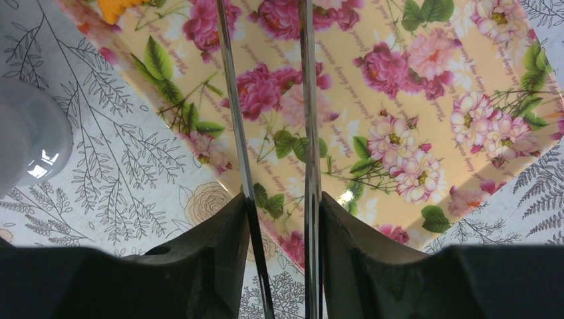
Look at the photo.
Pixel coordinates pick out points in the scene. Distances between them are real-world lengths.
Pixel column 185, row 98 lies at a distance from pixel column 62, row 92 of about 74 millimetres.
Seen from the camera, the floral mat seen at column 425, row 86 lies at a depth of 192 millimetres.
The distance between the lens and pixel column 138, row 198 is 191 millimetres.
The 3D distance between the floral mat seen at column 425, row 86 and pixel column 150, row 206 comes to 202 millimetres.
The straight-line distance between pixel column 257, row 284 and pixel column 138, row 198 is 107 millimetres.
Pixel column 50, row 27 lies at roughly 164 millimetres from the camera.
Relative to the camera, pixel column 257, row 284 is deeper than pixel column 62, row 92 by 45 millimetres.
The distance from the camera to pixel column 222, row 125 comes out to 184 millimetres.
